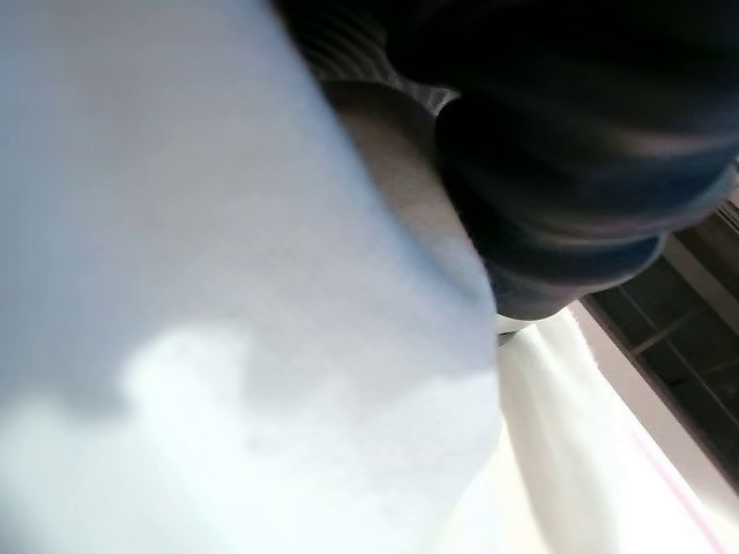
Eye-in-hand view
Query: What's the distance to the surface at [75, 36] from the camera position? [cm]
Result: 7.1
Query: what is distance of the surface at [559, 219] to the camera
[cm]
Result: 6.3
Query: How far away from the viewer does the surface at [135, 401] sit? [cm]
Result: 7.4
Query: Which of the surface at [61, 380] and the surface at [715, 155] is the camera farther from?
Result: surface at [61, 380]
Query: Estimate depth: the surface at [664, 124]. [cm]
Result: 4.6
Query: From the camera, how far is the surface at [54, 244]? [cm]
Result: 7.0
